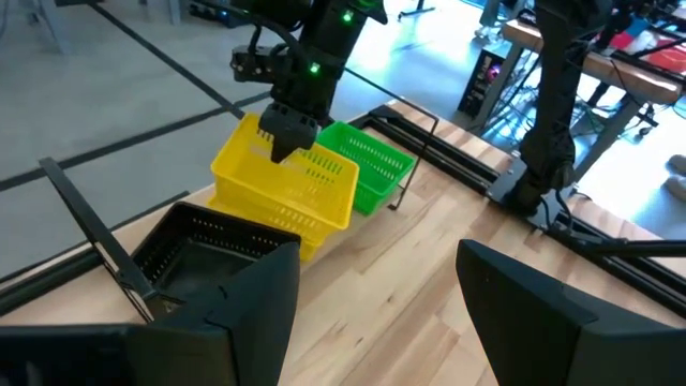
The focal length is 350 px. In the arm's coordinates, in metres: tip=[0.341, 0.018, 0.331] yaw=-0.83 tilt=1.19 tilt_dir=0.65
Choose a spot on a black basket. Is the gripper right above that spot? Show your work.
Black basket: pixel (204, 242)
Going straight down, the gripper lands: below the image
Error right in the image: about -0.133 m
Error up in the image: about 0.214 m
Image right, in the arm's axes = (cos(yaw), sin(yaw)) = (cos(-0.83), sin(-0.83)) = (0.675, -0.738)
Image up, in the arm's axes = (-sin(yaw), cos(yaw)) = (0.738, 0.675)
Move = error right * image right + error up * image up = -0.133 * (0.675, -0.738) + 0.214 * (0.738, 0.675) = (0.068, 0.243) m
Goal = tip + move = (0.341, 0.018) + (0.068, 0.243) = (0.409, 0.261) m
Distance to move = sqrt(0.068^2 + 0.243^2) = 0.252 m
Lined up (within 0.02 m)? 0.252 >= 0.02, so no
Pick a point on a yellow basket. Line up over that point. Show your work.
Yellow basket: pixel (292, 192)
Going straight down, the gripper lands: below the image
Error right in the image: about -0.035 m
Error up in the image: about 0.298 m
Image right, in the arm's axes = (cos(yaw), sin(yaw)) = (cos(-0.83), sin(-0.83)) = (0.675, -0.738)
Image up, in the arm's axes = (-sin(yaw), cos(yaw)) = (0.738, 0.675)
Move = error right * image right + error up * image up = -0.035 * (0.675, -0.738) + 0.298 * (0.738, 0.675) = (0.196, 0.227) m
Goal = tip + move = (0.341, 0.018) + (0.196, 0.227) = (0.537, 0.245) m
Distance to move = sqrt(0.196^2 + 0.227^2) = 0.300 m
Lined up already (within 0.02 m)? 0.300 >= 0.02, so no
